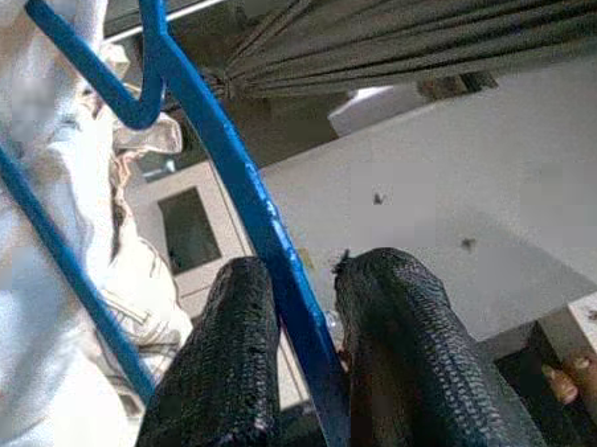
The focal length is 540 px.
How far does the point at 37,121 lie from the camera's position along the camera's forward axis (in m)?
0.21

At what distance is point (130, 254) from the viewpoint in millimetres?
498

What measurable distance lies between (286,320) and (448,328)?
3.5cm

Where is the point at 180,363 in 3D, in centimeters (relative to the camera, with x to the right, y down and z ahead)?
(-1.6, 1.9, 7.0)

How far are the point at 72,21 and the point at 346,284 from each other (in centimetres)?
15.6

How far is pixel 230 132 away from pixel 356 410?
0.200 feet

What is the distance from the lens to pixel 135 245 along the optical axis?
517mm

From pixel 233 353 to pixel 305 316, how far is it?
3.0 cm

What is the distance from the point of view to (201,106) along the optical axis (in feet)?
0.37

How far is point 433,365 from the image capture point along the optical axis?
0.210 ft

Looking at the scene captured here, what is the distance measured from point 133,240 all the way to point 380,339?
0.48m

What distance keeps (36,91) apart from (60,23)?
0.06m

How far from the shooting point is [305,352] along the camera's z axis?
0.10m

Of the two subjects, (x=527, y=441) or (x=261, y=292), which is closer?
(x=527, y=441)

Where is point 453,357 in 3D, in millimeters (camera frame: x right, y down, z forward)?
(18, 16, 65)

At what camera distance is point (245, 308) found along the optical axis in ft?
0.26

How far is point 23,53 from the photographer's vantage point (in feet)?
0.64

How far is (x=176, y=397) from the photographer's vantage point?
0.212 feet

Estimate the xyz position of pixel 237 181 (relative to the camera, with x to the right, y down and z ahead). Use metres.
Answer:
(-0.012, -0.008, 0.104)
